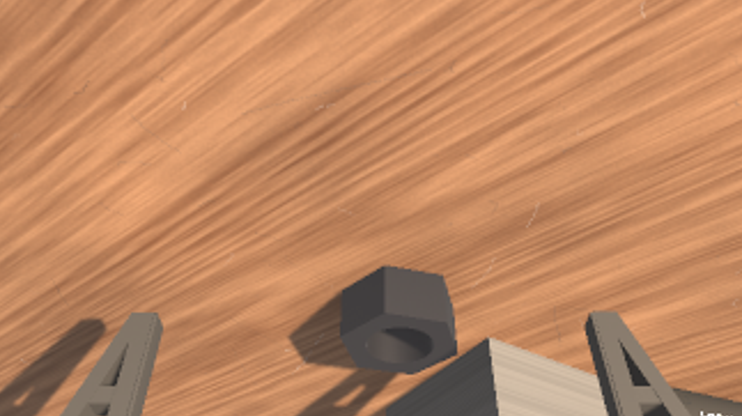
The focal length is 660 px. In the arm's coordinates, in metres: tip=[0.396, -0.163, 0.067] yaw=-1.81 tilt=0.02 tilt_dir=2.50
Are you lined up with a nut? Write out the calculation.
Nut: pixel (398, 309)
Where the gripper would land: (373, 223)
Gap right in the picture ≈ 0.006 m
Gap up in the picture ≈ -0.016 m
Picture right, in the arm's axes = (cos(yaw), sin(yaw)) = (cos(-1.81), sin(-1.81)) = (-0.237, -0.972)
Picture up, in the arm's axes = (-sin(yaw), cos(yaw)) = (0.972, -0.237)
Move = gap right × picture right + gap up × picture up = 0.006 × (-0.237, -0.972) + (-0.016) × (0.972, -0.237) = (-0.017, -0.002) m
Goal = tip + move = (0.396, -0.163) + (-0.017, -0.002) = (0.379, -0.165) m
Distance to move = √((-0.017)² + (-0.002)²) = 0.017 m
Lined up (within 0.02 m)? 0.017 < 0.02, so yes
